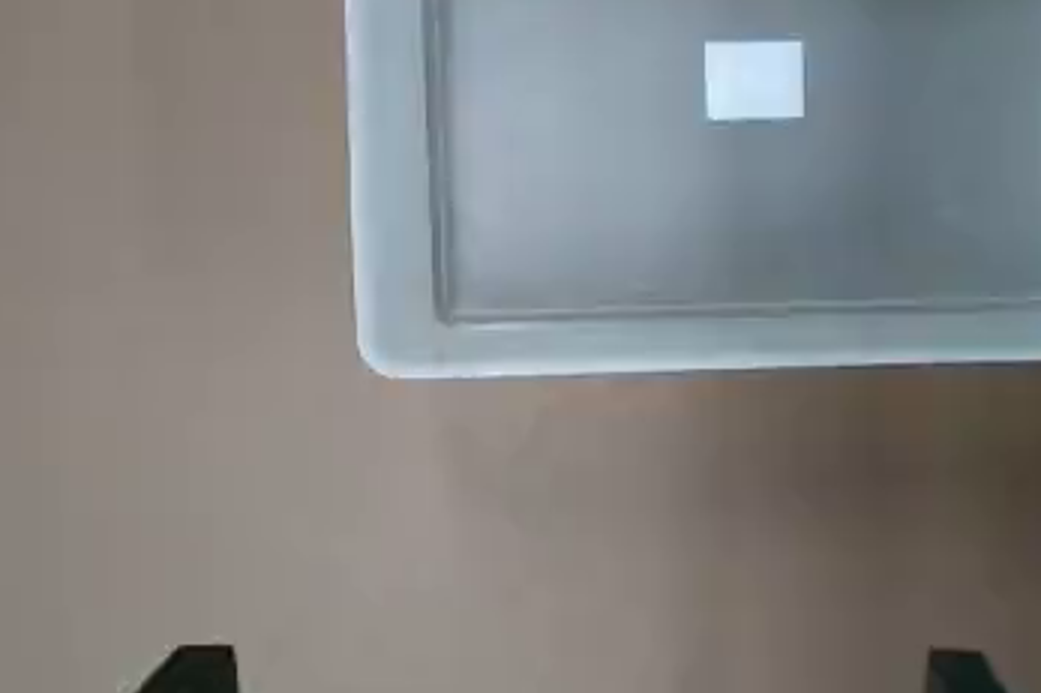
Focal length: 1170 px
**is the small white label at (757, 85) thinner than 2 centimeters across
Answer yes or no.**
No

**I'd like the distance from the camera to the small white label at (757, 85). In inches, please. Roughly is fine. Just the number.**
22

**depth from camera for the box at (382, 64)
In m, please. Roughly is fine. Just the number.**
0.47

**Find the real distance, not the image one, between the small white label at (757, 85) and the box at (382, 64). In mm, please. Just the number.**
177

